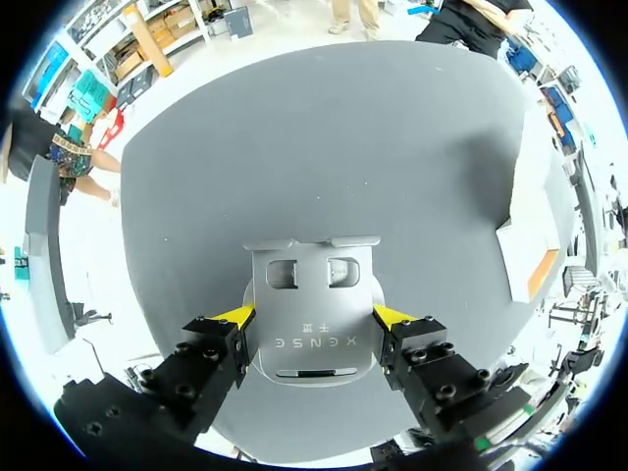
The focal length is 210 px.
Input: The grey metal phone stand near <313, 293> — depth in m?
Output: It's 0.097 metres away.
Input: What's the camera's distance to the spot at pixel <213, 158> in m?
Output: Approximately 0.249 metres.
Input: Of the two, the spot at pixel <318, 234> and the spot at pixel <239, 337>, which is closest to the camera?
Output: The spot at pixel <239, 337> is closer.
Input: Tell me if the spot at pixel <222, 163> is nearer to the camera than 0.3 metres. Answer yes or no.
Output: Yes
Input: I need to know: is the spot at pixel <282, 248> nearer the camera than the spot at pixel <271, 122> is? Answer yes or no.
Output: Yes
